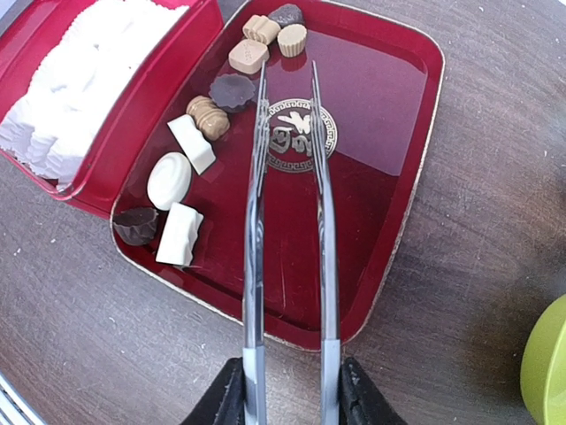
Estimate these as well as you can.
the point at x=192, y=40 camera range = 7 inches
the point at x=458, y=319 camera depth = 6 inches
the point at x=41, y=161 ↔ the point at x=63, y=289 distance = 4 inches
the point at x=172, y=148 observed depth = 8 inches
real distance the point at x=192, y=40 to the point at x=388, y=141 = 6 inches
